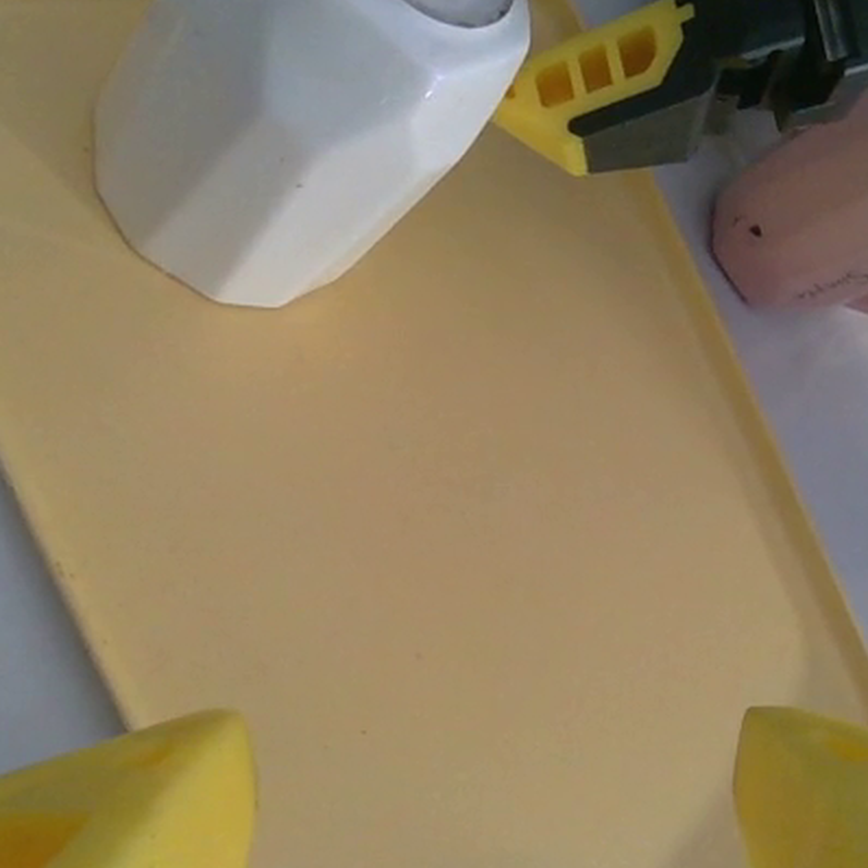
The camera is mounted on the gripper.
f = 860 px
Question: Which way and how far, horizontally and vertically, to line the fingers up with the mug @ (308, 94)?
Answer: That's 1.5 in left and 2.3 in up.

